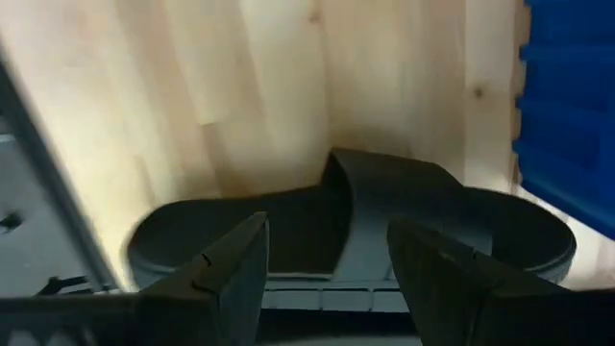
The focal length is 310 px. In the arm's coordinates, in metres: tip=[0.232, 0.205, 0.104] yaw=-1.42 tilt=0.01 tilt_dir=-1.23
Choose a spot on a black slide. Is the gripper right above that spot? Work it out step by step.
Black slide: at (365, 221)
Spot straight below the gripper: (319, 141)
Error right in the picture ≈ 0.018 m
Error up in the picture ≈ -0.019 m
Picture right, in the arm's axes = (cos(yaw), sin(yaw)) = (cos(-1.42), sin(-1.42)) = (0.150, -0.989)
Picture up, in the arm's axes = (-sin(yaw), cos(yaw)) = (0.989, 0.150)
Move = error right × picture right + error up × picture up = 0.018 × (0.150, -0.989) + (-0.019) × (0.989, 0.150) = (-0.016, -0.021) m
Goal = tip + move = (0.232, 0.205) + (-0.016, -0.021) = (0.216, 0.184) m
Length of the move = √((-0.016)² + (-0.021)²) = 0.026 m
Lined up (within 0.02 m)? 0.026 ≥ 0.02, so no
